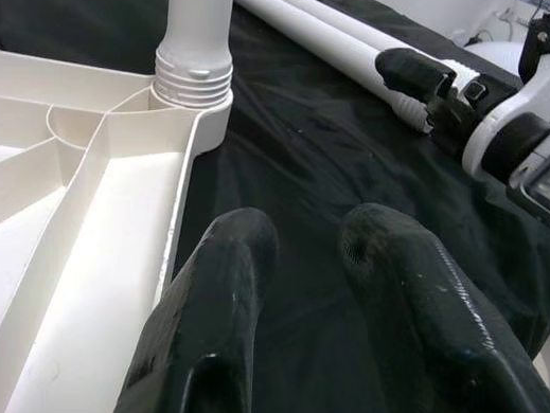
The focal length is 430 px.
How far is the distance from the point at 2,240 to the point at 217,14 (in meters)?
0.172

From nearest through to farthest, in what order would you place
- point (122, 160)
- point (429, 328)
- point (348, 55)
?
point (429, 328), point (122, 160), point (348, 55)

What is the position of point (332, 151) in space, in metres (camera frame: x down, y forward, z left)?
(-0.043, 0.338, -0.044)

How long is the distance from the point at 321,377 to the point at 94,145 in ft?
0.554

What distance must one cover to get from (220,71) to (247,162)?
0.066 meters

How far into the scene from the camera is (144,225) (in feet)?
0.781

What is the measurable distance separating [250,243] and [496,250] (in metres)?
0.272

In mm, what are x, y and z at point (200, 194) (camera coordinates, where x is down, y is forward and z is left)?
(-8, 274, 47)

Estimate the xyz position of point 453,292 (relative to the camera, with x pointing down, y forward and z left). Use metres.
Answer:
(0.013, 0.063, -0.026)

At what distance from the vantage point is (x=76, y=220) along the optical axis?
219mm

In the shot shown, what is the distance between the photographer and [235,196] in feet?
0.922

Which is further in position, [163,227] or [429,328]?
[163,227]

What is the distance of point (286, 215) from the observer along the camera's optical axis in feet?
0.916

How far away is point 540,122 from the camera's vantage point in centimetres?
27.5

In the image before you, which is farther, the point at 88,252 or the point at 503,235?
the point at 503,235

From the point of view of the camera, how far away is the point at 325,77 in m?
0.426

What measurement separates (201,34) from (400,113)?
213mm

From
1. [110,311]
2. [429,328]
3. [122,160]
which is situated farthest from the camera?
[122,160]

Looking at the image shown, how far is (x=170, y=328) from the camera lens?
2.39 inches

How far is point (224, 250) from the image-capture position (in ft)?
0.245

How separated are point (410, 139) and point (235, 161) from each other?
0.552 feet

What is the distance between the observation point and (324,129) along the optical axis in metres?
0.359

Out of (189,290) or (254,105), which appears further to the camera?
(254,105)
